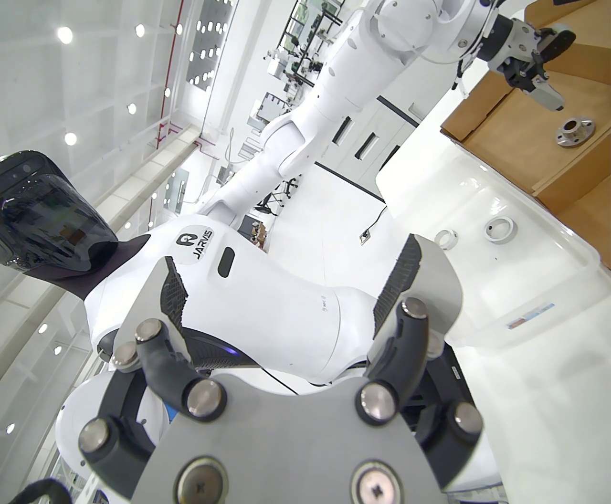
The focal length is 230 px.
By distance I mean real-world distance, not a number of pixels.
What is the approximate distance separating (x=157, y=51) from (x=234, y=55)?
1334 millimetres

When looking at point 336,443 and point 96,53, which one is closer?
point 336,443

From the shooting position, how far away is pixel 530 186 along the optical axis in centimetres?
36.3

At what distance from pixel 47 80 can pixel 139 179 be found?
5.987 feet

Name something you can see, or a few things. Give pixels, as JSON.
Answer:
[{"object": "flange", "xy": [575, 132]}, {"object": "rings", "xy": [500, 227]}]

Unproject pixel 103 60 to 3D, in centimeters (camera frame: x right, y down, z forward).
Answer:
(-270.5, -264.3, 305.3)

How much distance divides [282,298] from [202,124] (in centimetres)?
526.7

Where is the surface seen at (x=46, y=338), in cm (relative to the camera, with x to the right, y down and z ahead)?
(-365.0, 138.8, 319.6)

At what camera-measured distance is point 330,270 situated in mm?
2437

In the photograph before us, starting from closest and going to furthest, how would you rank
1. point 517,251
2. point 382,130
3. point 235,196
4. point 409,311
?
point 409,311
point 517,251
point 235,196
point 382,130

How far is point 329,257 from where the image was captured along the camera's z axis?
258.0 cm

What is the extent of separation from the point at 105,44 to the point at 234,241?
454.2cm

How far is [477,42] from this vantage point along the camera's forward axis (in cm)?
26.9

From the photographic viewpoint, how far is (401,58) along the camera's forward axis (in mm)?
320

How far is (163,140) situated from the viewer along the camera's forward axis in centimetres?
465.2

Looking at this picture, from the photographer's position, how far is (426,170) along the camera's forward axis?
2.073ft

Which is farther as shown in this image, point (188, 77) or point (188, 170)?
point (188, 170)

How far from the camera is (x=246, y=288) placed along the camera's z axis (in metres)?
0.408
